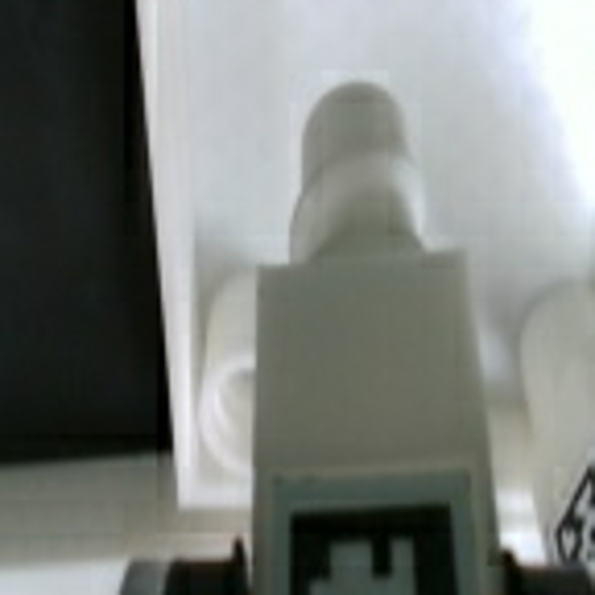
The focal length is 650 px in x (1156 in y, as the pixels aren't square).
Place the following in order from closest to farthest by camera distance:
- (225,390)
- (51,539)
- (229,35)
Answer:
1. (229,35)
2. (225,390)
3. (51,539)

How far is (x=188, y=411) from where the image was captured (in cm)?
22.4

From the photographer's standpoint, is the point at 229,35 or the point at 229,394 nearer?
the point at 229,35

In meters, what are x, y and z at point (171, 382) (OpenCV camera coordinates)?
(-0.042, 0.016, 0.221)

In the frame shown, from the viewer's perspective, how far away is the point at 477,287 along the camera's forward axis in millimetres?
231

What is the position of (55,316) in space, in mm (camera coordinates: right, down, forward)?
(-87, 4, 241)

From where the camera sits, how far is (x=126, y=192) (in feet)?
0.729

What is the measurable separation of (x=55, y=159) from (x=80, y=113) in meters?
0.014

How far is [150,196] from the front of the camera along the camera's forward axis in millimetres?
223

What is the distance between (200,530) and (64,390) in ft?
0.196

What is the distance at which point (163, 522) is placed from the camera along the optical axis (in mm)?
255

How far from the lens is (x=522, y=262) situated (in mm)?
227

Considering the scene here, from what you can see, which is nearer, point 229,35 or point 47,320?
point 229,35

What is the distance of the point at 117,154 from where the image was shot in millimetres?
217

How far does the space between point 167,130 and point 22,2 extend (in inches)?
1.92

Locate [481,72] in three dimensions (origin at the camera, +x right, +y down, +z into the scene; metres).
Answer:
(0.058, -0.040, 0.202)

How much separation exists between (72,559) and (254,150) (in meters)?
0.114

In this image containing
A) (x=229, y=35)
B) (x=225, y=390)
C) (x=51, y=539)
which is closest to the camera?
(x=229, y=35)

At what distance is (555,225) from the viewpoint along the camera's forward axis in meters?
0.222

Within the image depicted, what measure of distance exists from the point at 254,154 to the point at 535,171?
9.4 centimetres

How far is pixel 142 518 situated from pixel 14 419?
0.054 m

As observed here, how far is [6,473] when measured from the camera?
26.8 cm
